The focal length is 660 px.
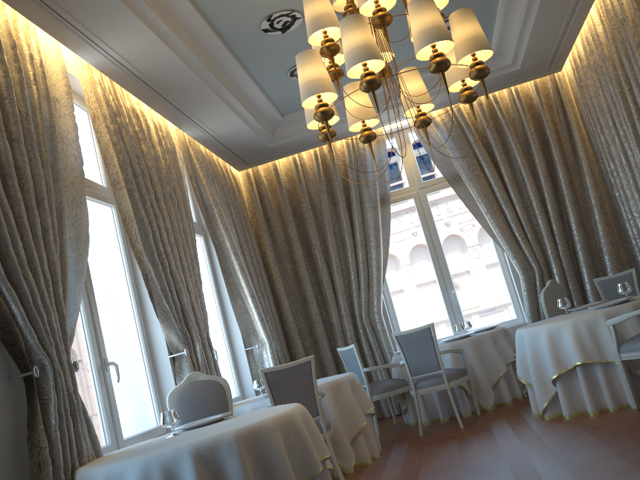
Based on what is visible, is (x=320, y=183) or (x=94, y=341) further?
(x=320, y=183)

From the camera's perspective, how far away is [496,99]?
9528 millimetres

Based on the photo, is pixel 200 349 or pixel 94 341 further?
pixel 200 349

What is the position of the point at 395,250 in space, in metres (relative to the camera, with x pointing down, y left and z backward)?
(0.27, -1.87, -16.39)

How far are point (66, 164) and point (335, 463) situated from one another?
3.24m

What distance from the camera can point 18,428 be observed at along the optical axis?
3.92 m

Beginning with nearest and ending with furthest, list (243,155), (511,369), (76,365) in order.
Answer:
(76,365), (511,369), (243,155)

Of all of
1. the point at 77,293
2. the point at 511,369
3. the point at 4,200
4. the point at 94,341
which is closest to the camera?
the point at 4,200

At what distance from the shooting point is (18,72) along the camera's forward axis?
4.78 meters

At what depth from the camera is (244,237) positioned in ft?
29.9

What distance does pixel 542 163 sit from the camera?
9236 millimetres

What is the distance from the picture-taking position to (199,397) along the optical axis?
5330 mm

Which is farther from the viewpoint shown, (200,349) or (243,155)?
(243,155)

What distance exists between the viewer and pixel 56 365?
13.2ft

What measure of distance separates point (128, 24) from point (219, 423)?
326cm

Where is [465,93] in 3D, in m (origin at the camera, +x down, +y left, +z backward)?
(-1.10, -1.09, -4.91)

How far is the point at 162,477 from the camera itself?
3506mm

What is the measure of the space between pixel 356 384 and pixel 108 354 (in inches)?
95.1

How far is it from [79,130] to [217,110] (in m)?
1.57

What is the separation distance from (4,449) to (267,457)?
4.88 feet

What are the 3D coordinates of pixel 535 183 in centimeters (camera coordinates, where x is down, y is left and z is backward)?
(-81, -311, -946)

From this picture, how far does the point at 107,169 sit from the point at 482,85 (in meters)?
3.42

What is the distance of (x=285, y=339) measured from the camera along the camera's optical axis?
377 inches
